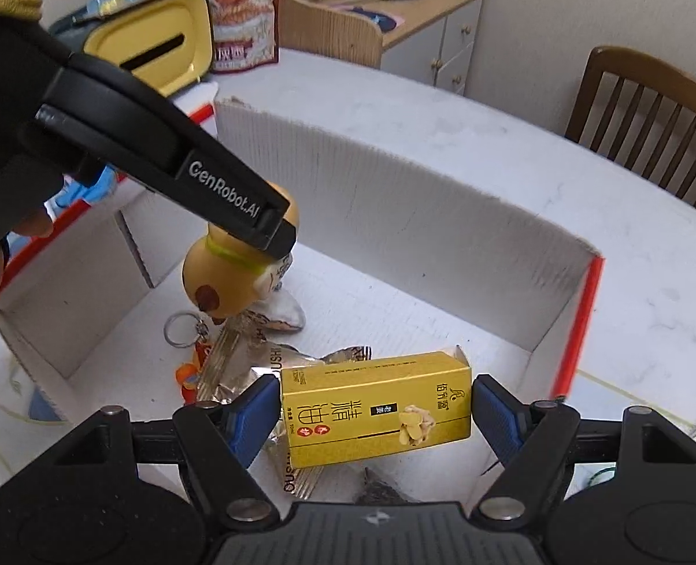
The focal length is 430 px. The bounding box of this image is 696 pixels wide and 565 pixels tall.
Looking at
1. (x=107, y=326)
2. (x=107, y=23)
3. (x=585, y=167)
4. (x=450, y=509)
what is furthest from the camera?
(x=585, y=167)

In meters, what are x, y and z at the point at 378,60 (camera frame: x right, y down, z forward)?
(0.039, -0.309, 0.547)

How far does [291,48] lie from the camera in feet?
1.916

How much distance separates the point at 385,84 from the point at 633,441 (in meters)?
0.526

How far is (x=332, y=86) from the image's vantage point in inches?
19.76

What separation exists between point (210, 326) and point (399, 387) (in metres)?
0.197

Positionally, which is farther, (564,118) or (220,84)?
(564,118)

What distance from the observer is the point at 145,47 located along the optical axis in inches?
15.39

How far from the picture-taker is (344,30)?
0.529 metres

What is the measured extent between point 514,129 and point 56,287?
0.480 meters

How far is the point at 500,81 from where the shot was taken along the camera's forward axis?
3.345 ft

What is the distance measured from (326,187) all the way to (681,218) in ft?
1.334

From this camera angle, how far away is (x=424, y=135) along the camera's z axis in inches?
17.34

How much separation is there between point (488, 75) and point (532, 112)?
6.24 inches

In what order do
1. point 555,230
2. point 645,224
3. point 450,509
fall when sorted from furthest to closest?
point 645,224, point 555,230, point 450,509

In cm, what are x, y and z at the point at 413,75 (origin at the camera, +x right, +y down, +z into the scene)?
(11.1, -36.3, 69.3)

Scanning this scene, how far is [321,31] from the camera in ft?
1.785

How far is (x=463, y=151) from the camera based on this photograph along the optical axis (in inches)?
16.76

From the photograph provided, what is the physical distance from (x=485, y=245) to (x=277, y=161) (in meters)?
0.150

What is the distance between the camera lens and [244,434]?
10.1 cm

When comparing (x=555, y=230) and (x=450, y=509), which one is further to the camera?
(x=555, y=230)

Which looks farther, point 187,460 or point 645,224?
point 645,224

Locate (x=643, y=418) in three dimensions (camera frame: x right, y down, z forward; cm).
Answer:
(6.4, 3.0, 7.5)
